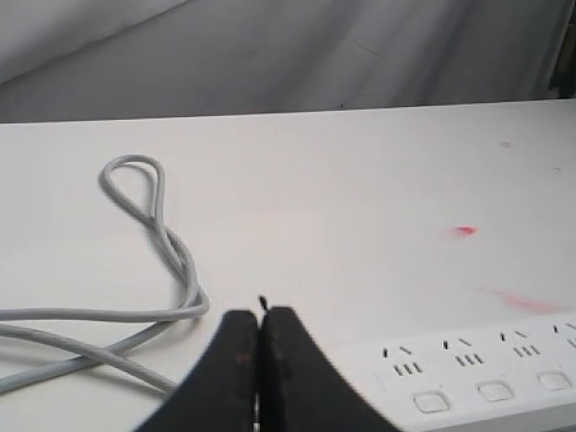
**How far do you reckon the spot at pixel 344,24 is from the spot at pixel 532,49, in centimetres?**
Approximately 46.8 centimeters.

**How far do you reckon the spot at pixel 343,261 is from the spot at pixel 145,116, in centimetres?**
Approximately 62.8 centimeters.

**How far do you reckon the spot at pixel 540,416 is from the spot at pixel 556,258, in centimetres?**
Approximately 25.8 centimeters.

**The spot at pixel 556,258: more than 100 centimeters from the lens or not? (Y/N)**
N

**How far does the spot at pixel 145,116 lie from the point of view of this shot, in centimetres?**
103.9 centimeters, roughly.

